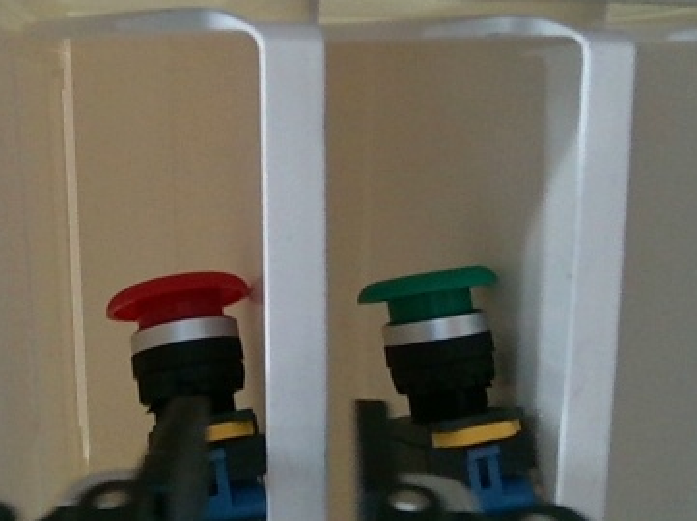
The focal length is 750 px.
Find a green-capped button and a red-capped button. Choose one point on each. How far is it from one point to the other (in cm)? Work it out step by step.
Green-capped button: pixel (435, 294), depth ≈ 19.4 cm
Red-capped button: pixel (194, 294), depth ≈ 19.8 cm
Offset in the image plane ≈ 6.3 cm
Depth offset = 19.8 − 19.4 = 0.4 cm
Distance = √(offset in the image plane² + depth offset²) = √(6.3² + 0.4²) = 6.3 cm
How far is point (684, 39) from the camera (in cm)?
16.7
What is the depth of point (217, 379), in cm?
18.9
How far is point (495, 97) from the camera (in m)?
0.189
